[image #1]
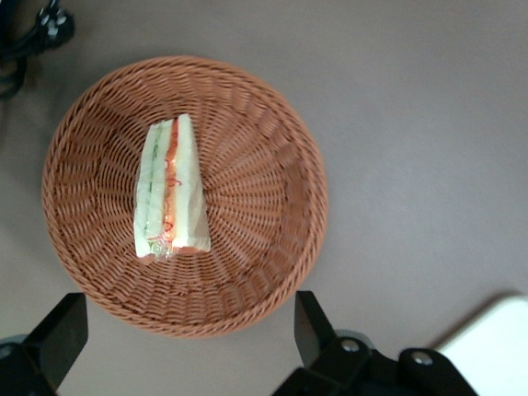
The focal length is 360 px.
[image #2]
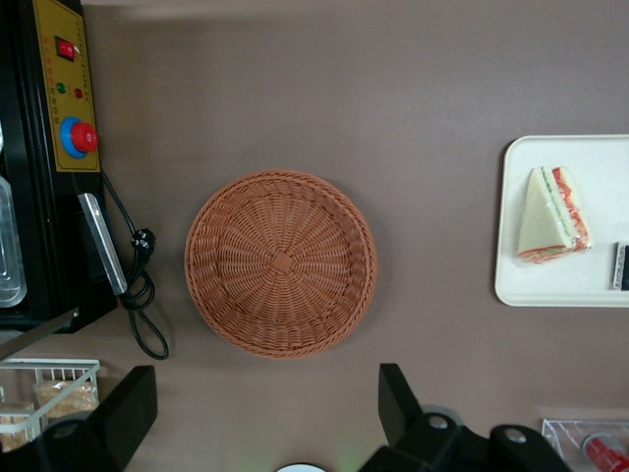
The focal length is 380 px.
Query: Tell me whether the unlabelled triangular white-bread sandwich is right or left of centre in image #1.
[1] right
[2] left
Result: [2]
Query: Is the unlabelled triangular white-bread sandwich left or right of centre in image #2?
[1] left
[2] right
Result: [2]
